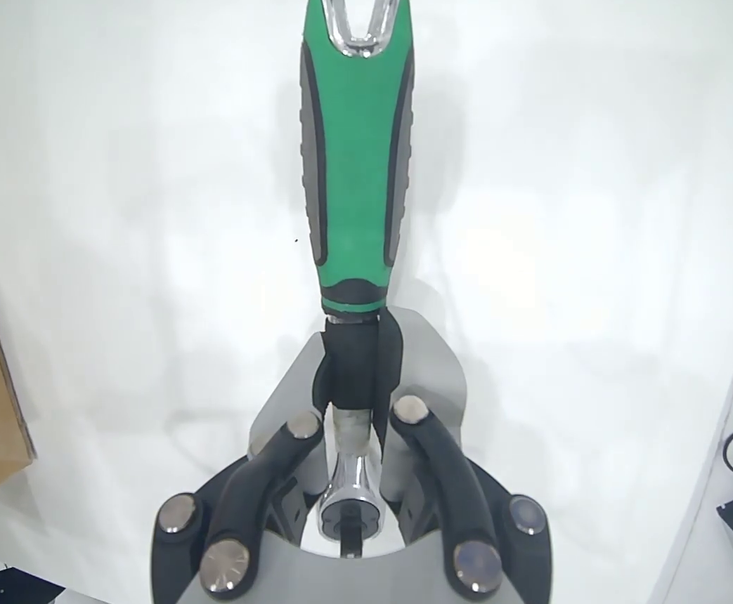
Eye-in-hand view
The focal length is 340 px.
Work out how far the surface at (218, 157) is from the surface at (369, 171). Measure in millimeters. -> Estimated: 83 mm.
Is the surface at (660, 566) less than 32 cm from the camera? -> yep
